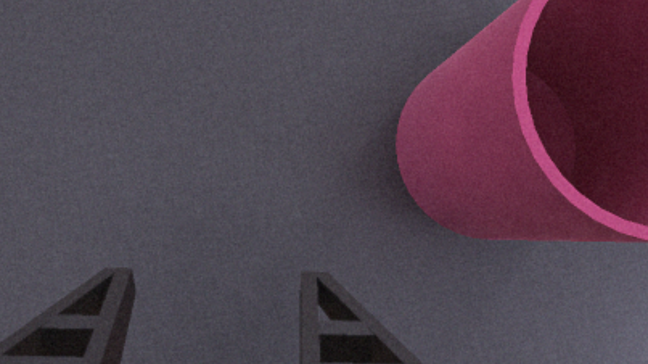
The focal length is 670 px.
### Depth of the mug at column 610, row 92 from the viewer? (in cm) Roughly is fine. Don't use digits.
twenty-four centimetres

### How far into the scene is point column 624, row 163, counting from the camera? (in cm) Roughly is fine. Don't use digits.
twenty-three centimetres

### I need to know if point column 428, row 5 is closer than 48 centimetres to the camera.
yes

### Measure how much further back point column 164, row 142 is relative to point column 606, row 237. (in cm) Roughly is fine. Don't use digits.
eight centimetres

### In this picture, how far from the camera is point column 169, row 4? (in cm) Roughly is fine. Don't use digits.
twenty-five centimetres

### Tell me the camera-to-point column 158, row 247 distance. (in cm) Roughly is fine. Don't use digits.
twenty-five centimetres

